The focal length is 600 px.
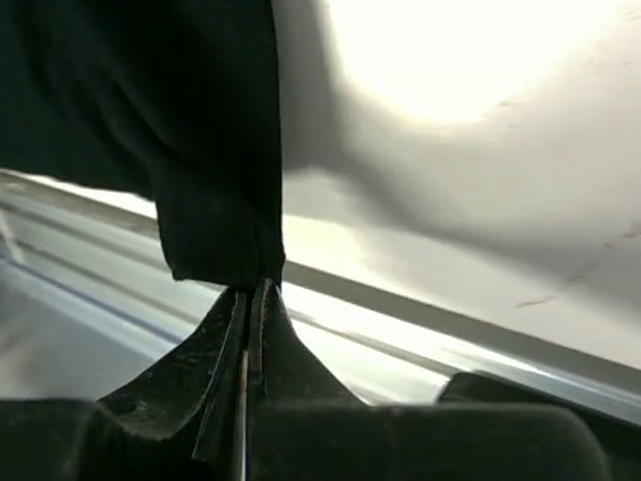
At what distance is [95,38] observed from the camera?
0.556ft

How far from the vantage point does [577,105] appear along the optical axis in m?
0.118

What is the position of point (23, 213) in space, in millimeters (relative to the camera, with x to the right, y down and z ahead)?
(-172, -15, 334)

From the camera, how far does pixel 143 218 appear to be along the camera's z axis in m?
0.258

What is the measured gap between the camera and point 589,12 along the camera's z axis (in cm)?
10.8

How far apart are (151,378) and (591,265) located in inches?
3.94

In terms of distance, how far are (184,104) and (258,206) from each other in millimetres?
37

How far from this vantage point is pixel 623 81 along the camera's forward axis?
0.111m

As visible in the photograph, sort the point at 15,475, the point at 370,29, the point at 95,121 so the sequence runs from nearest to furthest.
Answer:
1. the point at 15,475
2. the point at 370,29
3. the point at 95,121

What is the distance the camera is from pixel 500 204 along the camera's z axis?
0.142 meters

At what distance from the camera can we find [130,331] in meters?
0.335

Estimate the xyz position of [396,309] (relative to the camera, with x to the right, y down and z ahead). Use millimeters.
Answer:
(23, 21, 186)

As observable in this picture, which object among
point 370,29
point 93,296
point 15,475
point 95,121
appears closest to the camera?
point 15,475

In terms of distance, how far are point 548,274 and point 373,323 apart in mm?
64

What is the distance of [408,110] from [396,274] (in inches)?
2.15

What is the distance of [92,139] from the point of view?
0.750ft

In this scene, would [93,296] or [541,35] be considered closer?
[541,35]

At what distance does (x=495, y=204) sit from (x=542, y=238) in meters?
0.013

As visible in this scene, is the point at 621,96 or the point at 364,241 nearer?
the point at 621,96

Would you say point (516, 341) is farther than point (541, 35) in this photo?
Yes

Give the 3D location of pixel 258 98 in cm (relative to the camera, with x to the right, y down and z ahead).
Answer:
(-1.7, -3.8, 16.0)

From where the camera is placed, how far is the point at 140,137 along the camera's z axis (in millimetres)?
187

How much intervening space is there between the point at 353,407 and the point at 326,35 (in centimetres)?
12.3
